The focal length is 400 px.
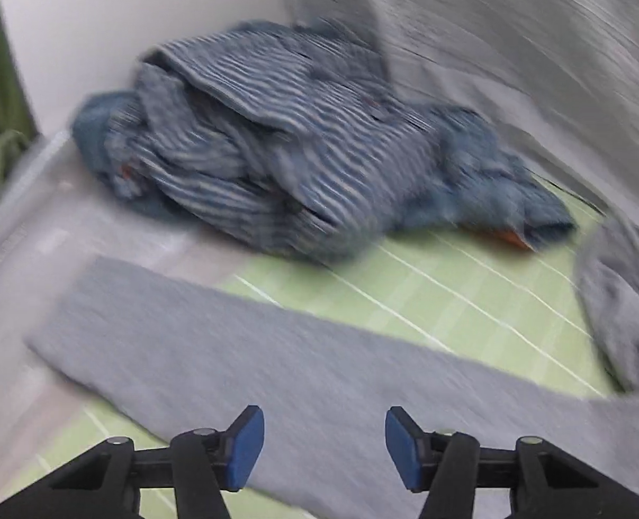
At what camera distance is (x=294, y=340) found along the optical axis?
0.251m

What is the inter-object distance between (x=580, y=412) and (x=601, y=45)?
368mm

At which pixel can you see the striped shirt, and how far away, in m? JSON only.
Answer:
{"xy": [261, 148], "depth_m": 0.283}

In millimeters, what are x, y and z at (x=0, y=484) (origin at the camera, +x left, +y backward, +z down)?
(210, -163, 133)

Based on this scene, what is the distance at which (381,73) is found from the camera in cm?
49.7

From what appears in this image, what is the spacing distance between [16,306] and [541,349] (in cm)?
41.5

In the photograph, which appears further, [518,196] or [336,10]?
[336,10]

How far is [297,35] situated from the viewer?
0.445 m

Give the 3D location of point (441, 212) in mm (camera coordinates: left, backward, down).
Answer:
(-95, -301, -39)

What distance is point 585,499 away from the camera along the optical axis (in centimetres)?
5.4

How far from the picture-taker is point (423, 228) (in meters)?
0.334

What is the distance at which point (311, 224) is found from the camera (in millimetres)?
249

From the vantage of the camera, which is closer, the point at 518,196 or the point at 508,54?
the point at 518,196

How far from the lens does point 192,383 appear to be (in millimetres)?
225

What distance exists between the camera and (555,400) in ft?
0.752

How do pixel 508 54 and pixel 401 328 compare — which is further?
pixel 508 54

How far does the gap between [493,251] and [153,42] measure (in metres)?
0.434

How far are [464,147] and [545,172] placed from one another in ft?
0.579
